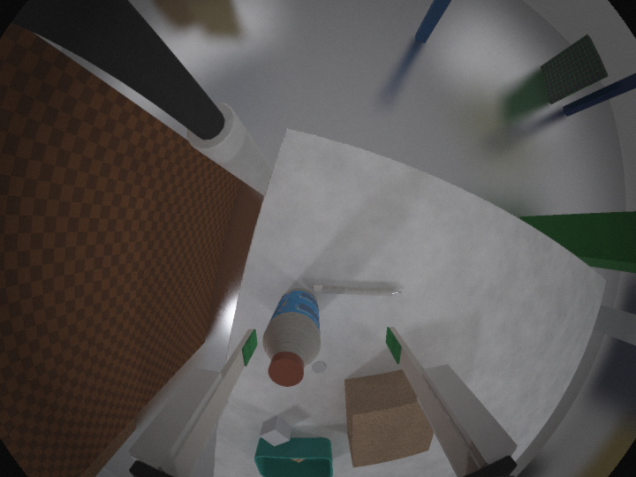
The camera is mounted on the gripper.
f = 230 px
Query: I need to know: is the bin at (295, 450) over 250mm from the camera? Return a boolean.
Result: True
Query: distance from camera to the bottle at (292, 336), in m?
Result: About 0.204m
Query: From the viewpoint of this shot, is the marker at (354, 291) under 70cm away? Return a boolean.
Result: True
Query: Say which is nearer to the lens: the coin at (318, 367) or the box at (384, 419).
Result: The box
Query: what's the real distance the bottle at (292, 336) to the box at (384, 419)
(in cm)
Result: About 22.3cm
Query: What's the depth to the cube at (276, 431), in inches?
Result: About 12.5in
